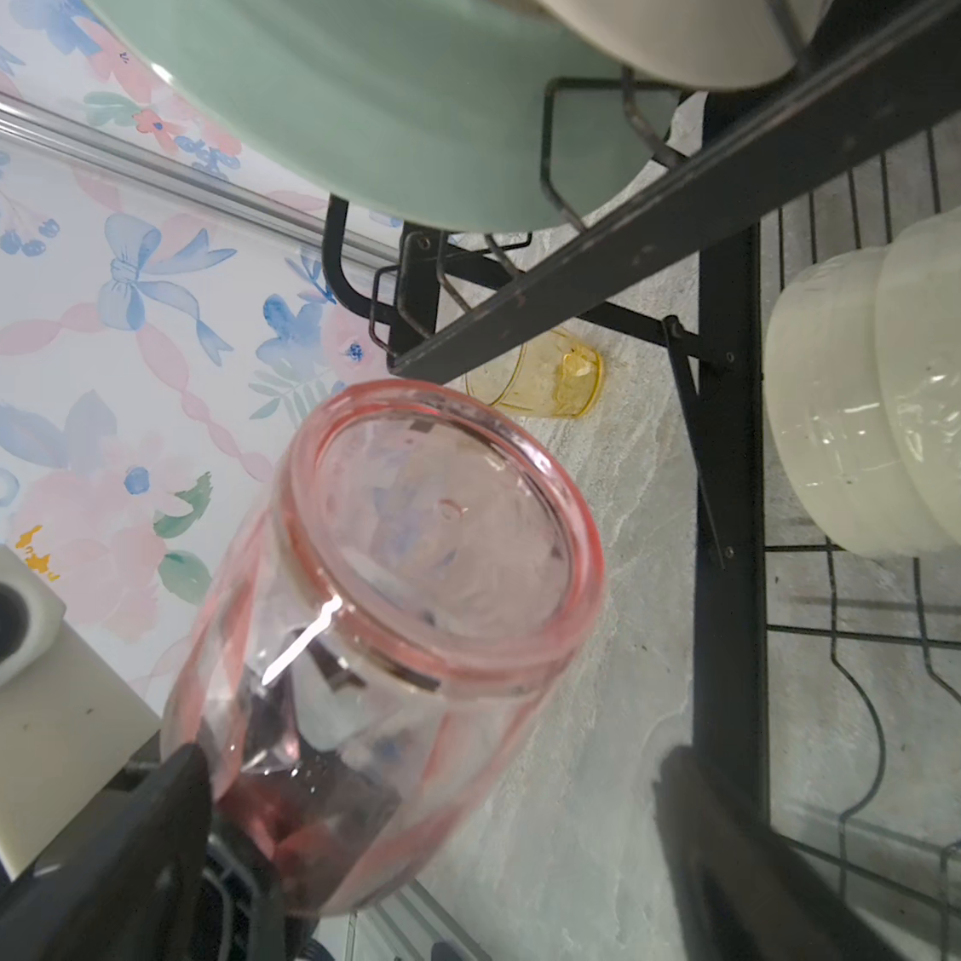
(1) For someone facing the lens head-on, which arm, left or right, could reach the glossy cream ceramic bowl at (821, 391) without crossing their body?
Solution: Left.
(2) The dish rack at (952, 18) would end up on which side, right or left, if the picture were turned through 360°?
Solution: Right.
